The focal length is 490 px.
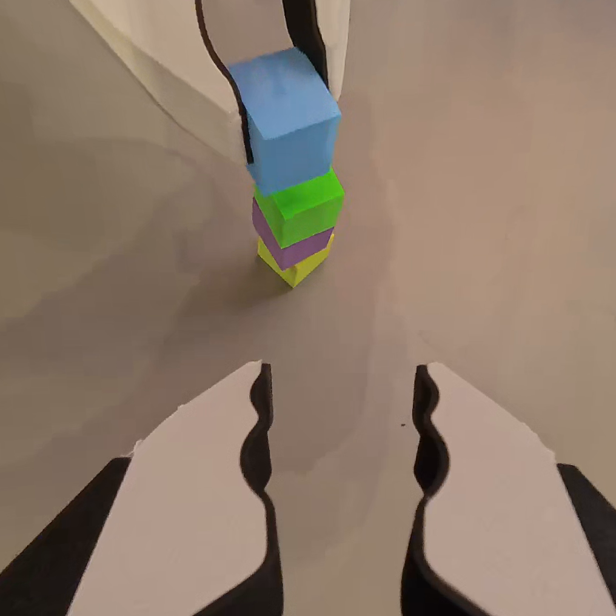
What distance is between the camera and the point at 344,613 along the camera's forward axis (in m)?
0.210

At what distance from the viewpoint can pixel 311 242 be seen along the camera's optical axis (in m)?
0.216

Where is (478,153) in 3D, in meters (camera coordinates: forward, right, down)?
(0.294, 0.098, -0.083)

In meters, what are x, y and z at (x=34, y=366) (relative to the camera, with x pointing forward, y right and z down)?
(0.232, -0.124, 0.030)

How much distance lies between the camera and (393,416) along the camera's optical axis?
0.796 feet

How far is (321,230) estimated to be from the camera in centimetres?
20.7

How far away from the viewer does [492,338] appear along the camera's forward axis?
0.858 feet

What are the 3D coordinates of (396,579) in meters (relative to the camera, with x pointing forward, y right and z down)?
(0.217, 0.044, 0.135)

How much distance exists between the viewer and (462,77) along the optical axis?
0.307 meters

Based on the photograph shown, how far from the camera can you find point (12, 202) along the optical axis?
10.04 inches

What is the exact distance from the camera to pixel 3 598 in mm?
63

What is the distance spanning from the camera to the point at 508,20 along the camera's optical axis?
1.058 ft
